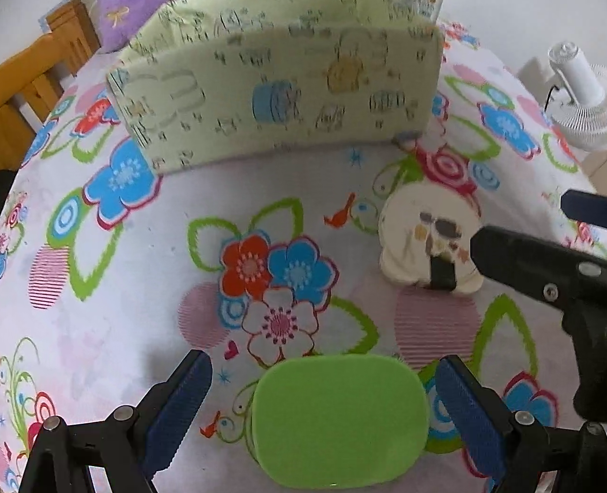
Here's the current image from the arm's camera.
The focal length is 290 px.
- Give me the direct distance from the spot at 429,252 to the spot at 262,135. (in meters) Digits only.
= 0.128
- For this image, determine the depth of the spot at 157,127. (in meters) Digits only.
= 0.152
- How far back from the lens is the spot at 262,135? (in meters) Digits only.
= 0.178
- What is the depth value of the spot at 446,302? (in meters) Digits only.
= 0.156
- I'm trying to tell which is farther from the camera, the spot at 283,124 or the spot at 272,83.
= spot at 283,124
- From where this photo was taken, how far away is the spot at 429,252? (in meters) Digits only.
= 0.160
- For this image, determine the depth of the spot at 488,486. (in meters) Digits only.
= 0.102
